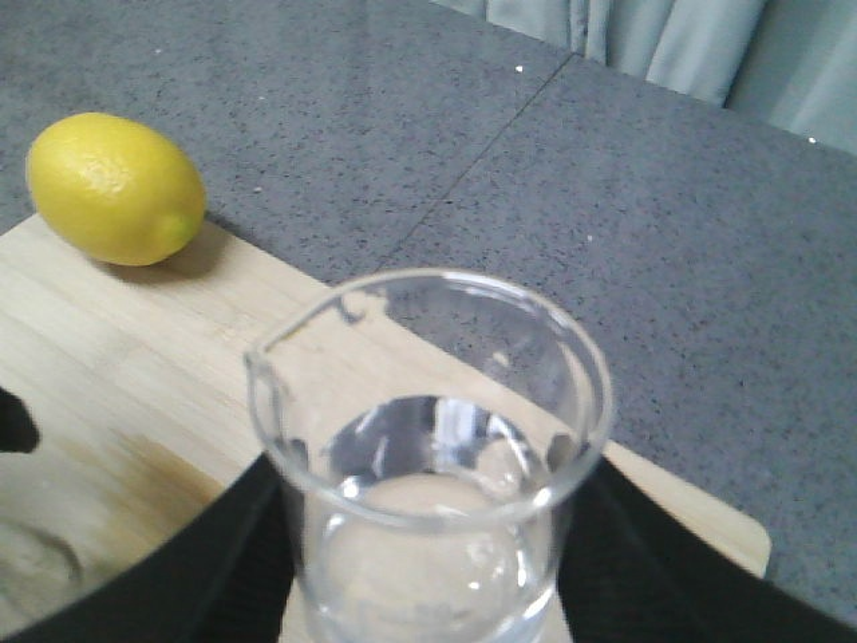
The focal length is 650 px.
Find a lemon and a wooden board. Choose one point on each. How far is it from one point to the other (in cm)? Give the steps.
Lemon: pixel (111, 184), depth ≈ 27.7 cm
Wooden board: pixel (121, 358), depth ≈ 28.8 cm
Difference across the image ≈ 7.4 cm
Depth difference = 28.8 − 27.7 = 1.1 cm
Total distance = √(difference across the image² + depth difference²) = √(7.4² + 1.1²) = 7.5 cm
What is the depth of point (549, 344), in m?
0.111
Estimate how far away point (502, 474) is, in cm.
10.4
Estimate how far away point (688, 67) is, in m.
0.489
